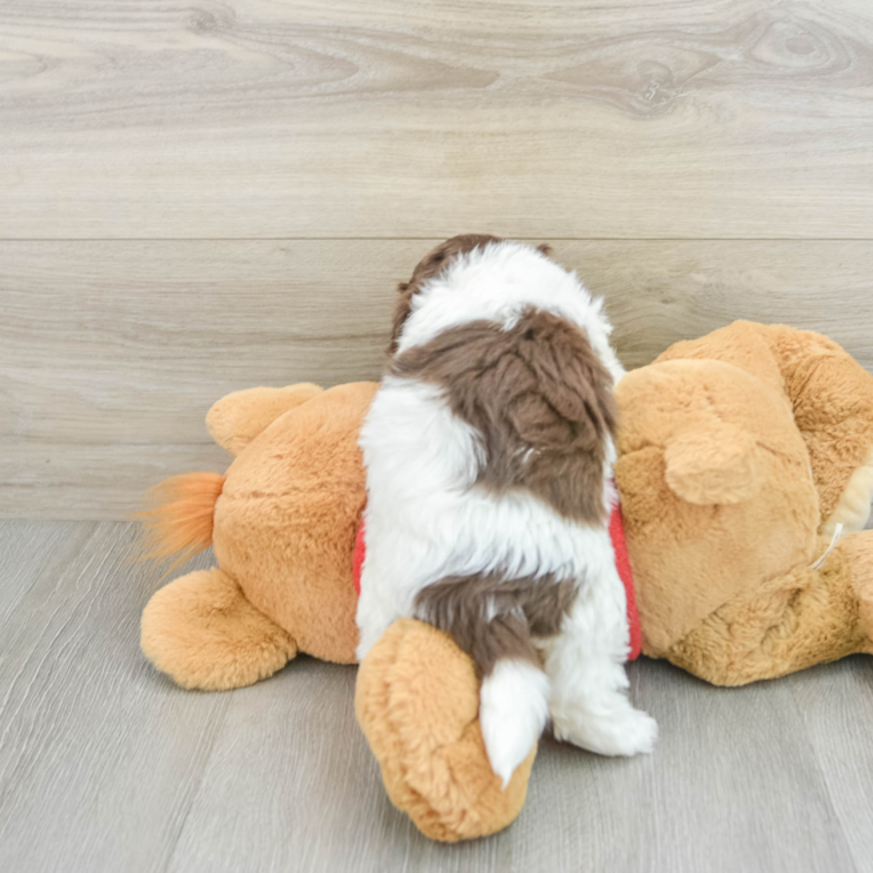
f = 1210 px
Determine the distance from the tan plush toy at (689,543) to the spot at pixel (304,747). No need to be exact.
220 millimeters

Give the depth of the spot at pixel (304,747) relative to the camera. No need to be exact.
613 millimeters

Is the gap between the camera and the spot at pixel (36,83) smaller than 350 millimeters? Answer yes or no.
no

